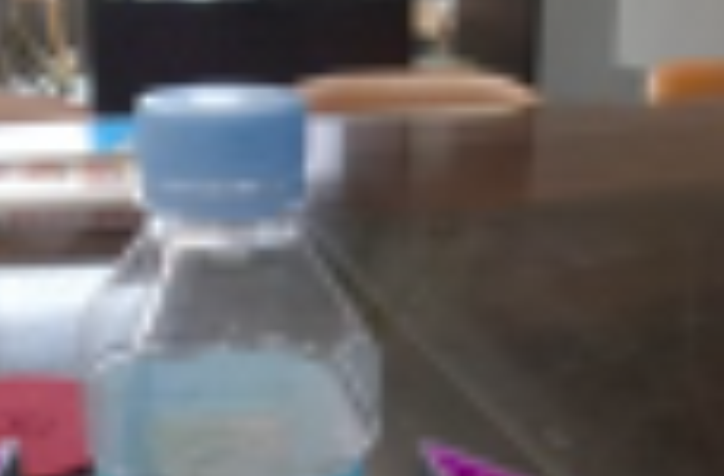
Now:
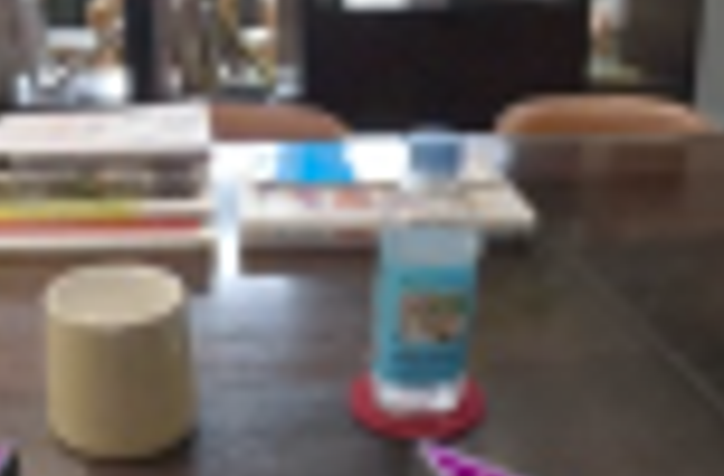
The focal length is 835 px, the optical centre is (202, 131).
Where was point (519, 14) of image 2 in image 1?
[334, 3]
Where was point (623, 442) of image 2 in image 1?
out of view
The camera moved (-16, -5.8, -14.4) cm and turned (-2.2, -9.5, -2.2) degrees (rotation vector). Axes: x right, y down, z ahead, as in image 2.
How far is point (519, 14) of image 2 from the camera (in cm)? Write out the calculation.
Match in image 1: (334, 3)
Lens distortion: too large to triangulate
Depth ≈ 192.3 cm
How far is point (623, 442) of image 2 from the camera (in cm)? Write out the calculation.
Match in image 1: out of view, so can't triangulate
Depth ≈ 43.4 cm
